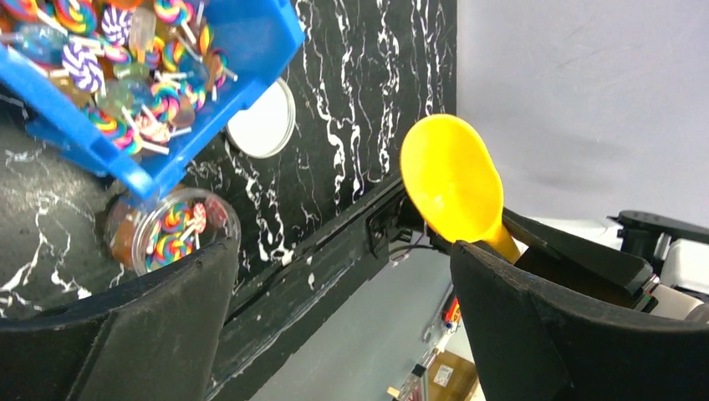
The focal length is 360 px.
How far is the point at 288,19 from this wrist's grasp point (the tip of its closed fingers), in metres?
0.17

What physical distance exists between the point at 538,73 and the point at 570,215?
0.988ft

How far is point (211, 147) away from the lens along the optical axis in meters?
0.34

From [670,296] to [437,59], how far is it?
51.9cm

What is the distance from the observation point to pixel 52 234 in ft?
0.83

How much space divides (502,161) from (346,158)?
43.9 cm

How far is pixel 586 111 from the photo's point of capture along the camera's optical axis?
63.7 cm

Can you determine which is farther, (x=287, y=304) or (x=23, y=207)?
(x=287, y=304)

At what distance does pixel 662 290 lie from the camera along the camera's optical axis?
23.6cm

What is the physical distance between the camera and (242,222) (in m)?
0.38

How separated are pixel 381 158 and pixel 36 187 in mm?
422

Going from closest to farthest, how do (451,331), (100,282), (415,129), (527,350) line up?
(527,350)
(415,129)
(100,282)
(451,331)

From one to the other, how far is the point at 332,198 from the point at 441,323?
62.5 cm

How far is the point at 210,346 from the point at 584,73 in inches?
28.30

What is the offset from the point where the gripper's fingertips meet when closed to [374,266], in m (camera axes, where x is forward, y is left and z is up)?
(0.469, -0.048, -0.088)

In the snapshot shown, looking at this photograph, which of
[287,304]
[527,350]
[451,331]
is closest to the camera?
[527,350]

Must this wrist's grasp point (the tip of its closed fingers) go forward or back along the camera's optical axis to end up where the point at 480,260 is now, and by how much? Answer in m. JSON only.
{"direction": "back", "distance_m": 0.031}

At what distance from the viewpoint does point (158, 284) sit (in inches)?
3.68

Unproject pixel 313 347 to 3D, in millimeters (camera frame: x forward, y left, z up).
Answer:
(530, 50, -210)

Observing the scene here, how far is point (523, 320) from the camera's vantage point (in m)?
0.09

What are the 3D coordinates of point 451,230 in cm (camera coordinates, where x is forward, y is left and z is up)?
(26.0, -7.5, -1.9)

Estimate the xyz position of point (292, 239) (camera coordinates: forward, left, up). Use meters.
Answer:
(0.448, 0.069, -0.044)

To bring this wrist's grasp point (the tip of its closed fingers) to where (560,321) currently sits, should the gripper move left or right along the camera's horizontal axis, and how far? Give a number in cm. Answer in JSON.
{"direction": "right", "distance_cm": 4.6}

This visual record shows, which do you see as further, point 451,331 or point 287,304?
point 451,331

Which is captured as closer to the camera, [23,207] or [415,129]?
[415,129]

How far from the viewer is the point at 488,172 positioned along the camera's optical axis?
0.808 feet

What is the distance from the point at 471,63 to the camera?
28.13 inches
